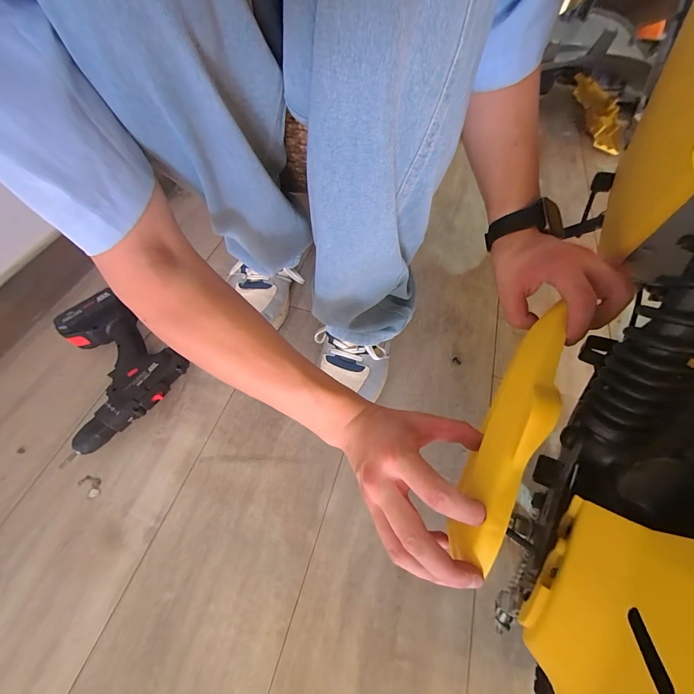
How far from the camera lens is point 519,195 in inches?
12.67

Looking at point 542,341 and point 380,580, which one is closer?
point 542,341

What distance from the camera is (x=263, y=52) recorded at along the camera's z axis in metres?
0.225

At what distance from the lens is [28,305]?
0.532 metres

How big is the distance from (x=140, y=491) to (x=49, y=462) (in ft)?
0.469

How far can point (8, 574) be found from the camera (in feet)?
1.210

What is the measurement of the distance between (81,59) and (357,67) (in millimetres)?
165

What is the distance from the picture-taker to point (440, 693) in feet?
1.057

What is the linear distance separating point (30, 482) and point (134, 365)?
19.7 cm

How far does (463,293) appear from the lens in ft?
2.007

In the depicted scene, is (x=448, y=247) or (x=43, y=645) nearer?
(x=43, y=645)

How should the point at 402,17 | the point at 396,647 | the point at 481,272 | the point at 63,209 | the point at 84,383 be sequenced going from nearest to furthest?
1. the point at 402,17
2. the point at 63,209
3. the point at 396,647
4. the point at 84,383
5. the point at 481,272

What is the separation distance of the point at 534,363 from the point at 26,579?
0.615 meters

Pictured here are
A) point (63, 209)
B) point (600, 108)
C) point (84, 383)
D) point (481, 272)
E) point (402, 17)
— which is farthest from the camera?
point (600, 108)

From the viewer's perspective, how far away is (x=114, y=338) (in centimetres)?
50.5

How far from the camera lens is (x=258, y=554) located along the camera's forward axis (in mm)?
386

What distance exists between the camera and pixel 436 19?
0.575 ft

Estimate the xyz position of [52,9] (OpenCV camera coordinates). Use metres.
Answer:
(-0.155, -0.178, 0.163)

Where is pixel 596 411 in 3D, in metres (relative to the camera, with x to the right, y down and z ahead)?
(0.162, 0.042, 0.200)

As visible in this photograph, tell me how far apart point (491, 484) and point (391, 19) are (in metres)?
0.300

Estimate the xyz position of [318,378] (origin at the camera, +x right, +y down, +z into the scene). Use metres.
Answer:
(-0.028, 0.031, 0.298)

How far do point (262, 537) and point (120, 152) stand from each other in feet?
1.390

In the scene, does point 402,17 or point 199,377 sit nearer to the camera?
point 402,17
